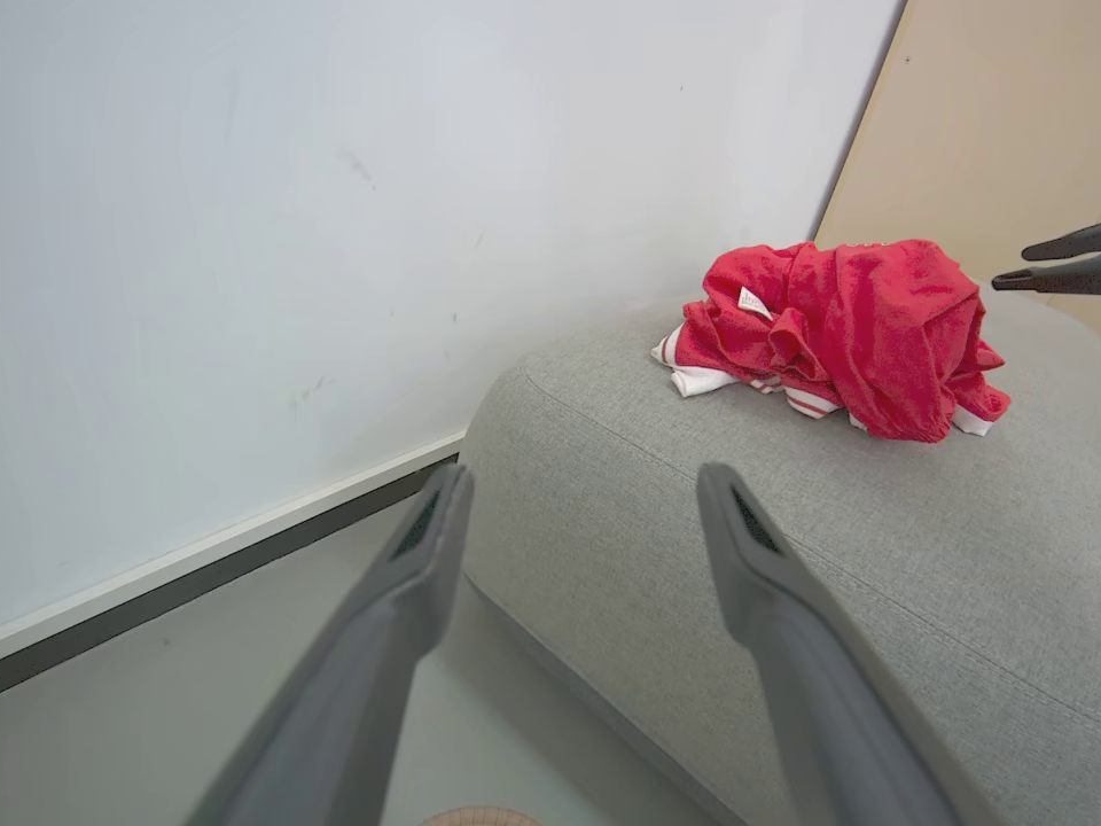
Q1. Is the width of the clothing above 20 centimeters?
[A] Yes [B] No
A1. B

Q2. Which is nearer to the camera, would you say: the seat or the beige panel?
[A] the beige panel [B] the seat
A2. B

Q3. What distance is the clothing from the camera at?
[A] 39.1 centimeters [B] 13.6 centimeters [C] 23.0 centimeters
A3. A

